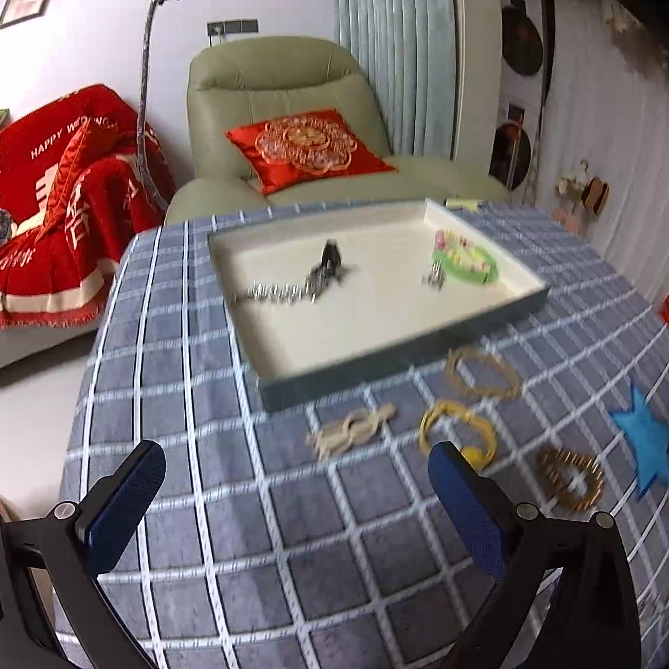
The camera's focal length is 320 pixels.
The nearer to the camera, of the small silver charm seen at 435,276 and the shallow tray seen at 396,361, is the shallow tray.
Measured from the camera, the closer of the beige clip seen at 352,430 and the black clip seen at 332,255 is the beige clip.
The distance between the lens and the green armchair seen at 283,93 is 90.3 centimetres.
